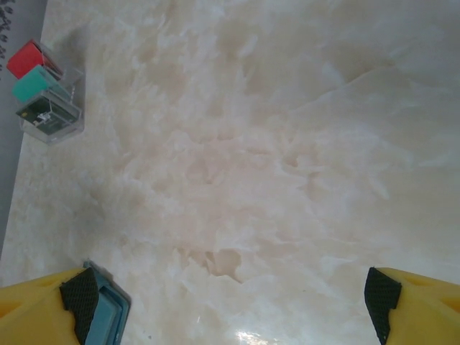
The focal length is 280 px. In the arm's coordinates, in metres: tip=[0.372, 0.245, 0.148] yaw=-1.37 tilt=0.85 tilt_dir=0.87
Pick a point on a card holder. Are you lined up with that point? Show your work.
Card holder: pixel (52, 113)
Where the gripper would land, going straight down: (339, 251)
Offset right in the image ≈ -0.371 m
Offset up in the image ≈ 0.178 m
Image right, in the arm's axes = (cos(yaw), sin(yaw)) = (cos(-1.37), sin(-1.37)) = (0.199, -0.980)
Image up, in the arm's axes = (-sin(yaw), cos(yaw)) = (0.980, 0.199)
Move = offset right × image right + offset up × image up = -0.371 × (0.199, -0.980) + 0.178 × (0.980, 0.199) = (0.101, 0.399) m
New position = tip + move = (0.372, 0.245) + (0.101, 0.399) = (0.473, 0.644) m
Length of the move = √(0.101² + 0.399²) = 0.412 m
Lined up (within 0.02 m)? 0.412 ≥ 0.02, so no
